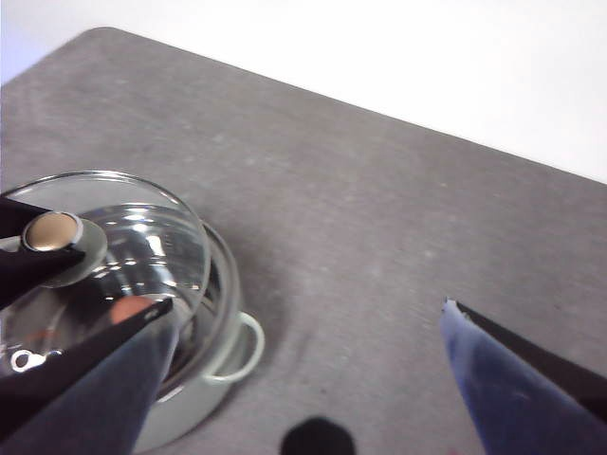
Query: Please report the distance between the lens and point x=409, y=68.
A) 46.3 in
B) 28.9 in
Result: B
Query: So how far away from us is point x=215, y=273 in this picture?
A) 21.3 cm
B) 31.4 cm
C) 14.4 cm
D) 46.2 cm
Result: D
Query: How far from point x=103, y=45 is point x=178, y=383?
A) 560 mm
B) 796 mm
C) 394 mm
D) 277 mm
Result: B
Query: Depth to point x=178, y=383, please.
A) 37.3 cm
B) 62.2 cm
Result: A
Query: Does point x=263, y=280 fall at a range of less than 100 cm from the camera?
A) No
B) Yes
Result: B
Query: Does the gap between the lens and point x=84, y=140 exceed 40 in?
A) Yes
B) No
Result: B
